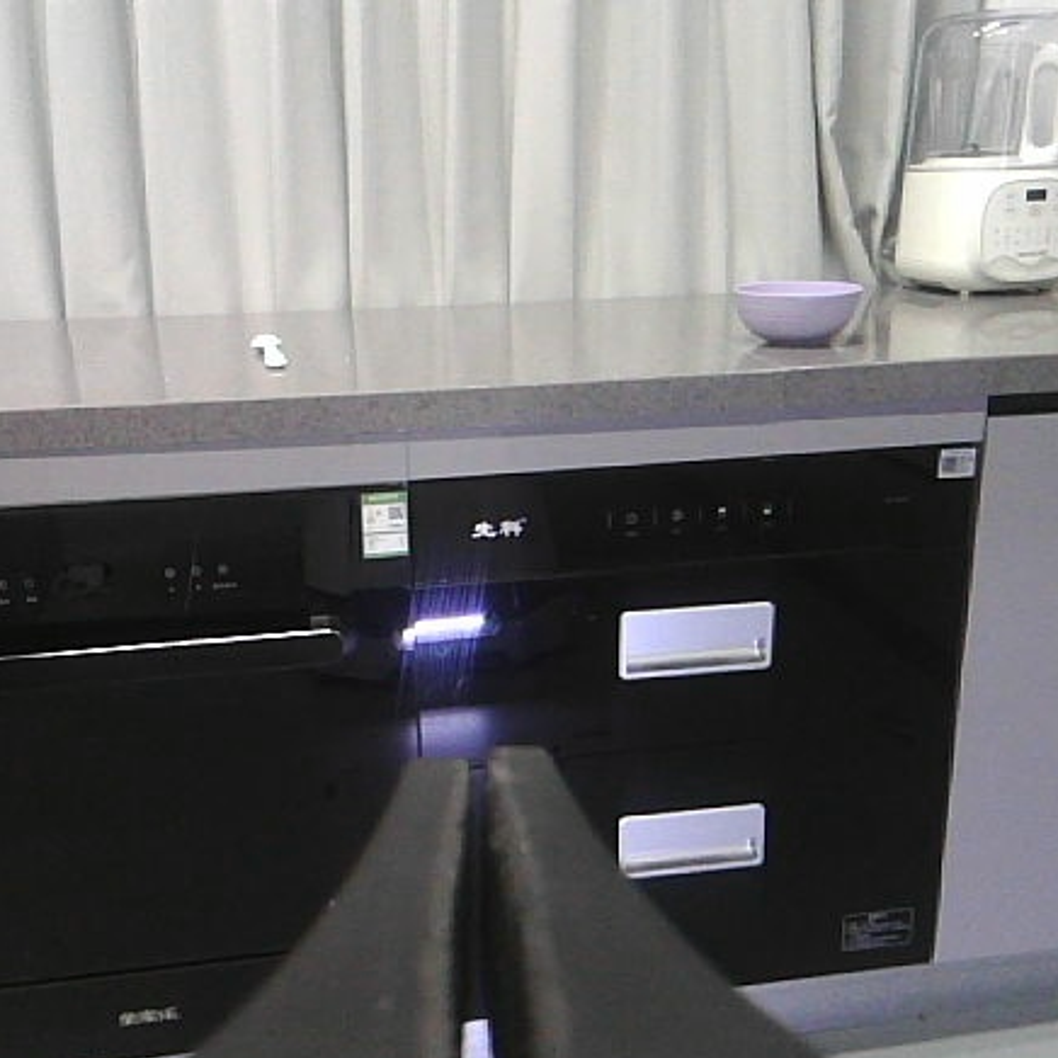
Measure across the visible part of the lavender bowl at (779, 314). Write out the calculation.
Actual size ≈ 11.4 cm
Edge pixels: (738, 314), (852, 314)
Size in the image = 852 - 738 = 114 px
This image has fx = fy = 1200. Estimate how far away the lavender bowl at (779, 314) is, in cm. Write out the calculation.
Depth = focal length × actual size / size in the image = 1200 × 11.4 / 114 = 120.0 cm
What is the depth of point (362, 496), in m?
1.13
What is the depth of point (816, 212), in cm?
174.5
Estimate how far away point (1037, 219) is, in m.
1.58
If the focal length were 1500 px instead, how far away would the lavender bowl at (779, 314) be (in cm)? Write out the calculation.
Depth = focal length × actual size / size in the image = 1500 × 11.4 / 114 = 150.0 cm
